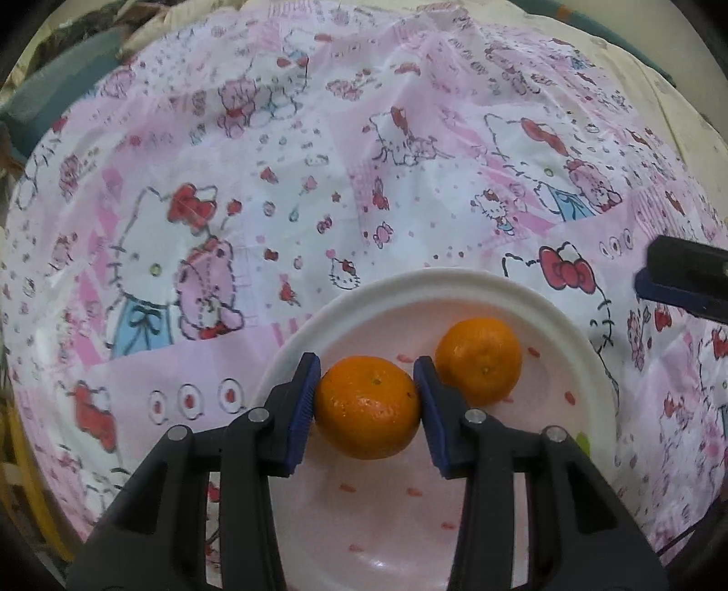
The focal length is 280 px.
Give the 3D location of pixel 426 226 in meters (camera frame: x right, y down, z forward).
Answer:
(0.038, -0.042, 0.172)

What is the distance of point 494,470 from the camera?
5.1 cm

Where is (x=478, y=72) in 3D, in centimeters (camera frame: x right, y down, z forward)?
(13.3, -25.7, 23.4)

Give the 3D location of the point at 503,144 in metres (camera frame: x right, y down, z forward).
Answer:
(0.125, -0.134, 0.206)

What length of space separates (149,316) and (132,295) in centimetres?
2.4

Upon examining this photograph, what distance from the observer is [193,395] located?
0.119 m

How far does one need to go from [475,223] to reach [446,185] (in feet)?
0.117

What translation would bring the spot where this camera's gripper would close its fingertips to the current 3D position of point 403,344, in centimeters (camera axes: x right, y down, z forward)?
(1.9, -0.8, 1.0)

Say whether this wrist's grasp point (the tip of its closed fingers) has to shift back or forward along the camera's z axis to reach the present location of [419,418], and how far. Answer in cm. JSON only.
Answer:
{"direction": "back", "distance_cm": 3.9}

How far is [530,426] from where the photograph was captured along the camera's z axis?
127 mm

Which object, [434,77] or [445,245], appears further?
[434,77]

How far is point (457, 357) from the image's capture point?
0.402 ft

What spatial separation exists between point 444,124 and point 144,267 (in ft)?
0.878

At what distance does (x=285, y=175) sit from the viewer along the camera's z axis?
0.167 m

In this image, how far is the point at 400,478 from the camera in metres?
0.119

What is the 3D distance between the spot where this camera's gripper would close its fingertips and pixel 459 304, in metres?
0.058

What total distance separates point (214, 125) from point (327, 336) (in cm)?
22.0

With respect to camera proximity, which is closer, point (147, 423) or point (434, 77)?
point (147, 423)

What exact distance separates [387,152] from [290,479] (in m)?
0.205

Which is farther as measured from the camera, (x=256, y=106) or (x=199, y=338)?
(x=256, y=106)

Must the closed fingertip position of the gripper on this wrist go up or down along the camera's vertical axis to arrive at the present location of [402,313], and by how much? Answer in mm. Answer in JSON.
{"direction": "up", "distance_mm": 24}

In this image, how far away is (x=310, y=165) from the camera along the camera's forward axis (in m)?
0.169

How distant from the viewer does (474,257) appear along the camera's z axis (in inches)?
6.40

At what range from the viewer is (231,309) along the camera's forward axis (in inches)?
5.51

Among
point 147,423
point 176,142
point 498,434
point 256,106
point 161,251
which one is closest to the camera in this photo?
point 498,434

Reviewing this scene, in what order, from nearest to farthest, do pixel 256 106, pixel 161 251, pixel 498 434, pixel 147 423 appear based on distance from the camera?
pixel 498 434
pixel 147 423
pixel 161 251
pixel 256 106

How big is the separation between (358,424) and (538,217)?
0.605 feet
